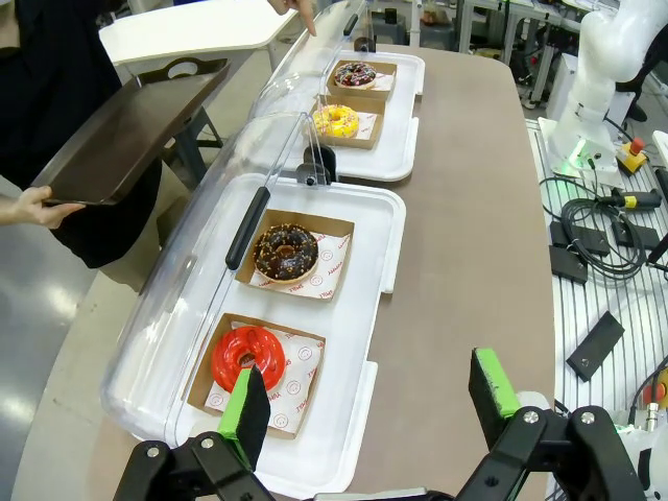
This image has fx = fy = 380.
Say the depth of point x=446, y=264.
53.9cm
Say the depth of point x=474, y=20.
264.1cm
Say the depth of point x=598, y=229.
72.5cm
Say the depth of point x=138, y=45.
116.8cm
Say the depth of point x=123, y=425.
29.2cm
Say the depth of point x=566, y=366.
57.3cm
